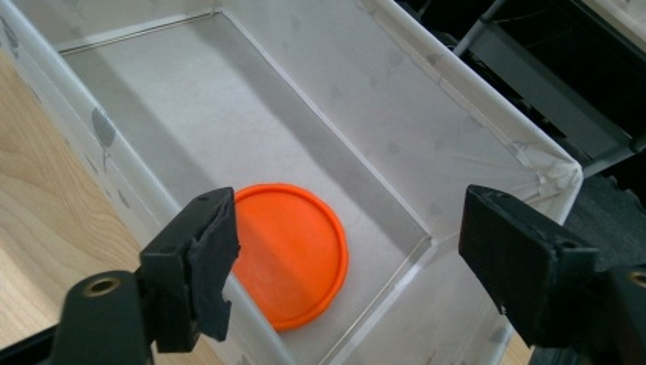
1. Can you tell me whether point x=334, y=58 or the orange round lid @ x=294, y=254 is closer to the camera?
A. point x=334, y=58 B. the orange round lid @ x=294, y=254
B.
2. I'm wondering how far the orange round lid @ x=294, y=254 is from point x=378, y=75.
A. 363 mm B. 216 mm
B.
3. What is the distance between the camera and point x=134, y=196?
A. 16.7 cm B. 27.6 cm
A.
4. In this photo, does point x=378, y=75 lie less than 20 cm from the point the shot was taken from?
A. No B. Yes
A.
